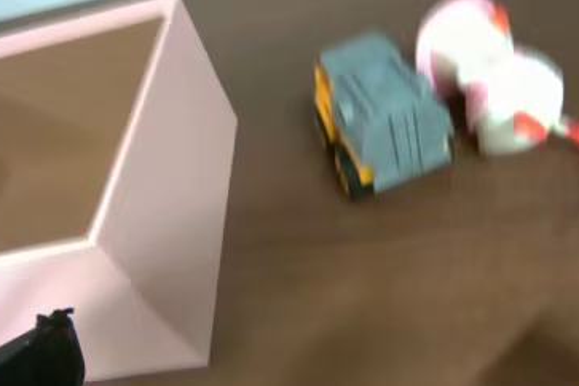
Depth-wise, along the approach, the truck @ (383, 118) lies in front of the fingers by 0.161 meters.
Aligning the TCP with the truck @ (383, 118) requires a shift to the right.
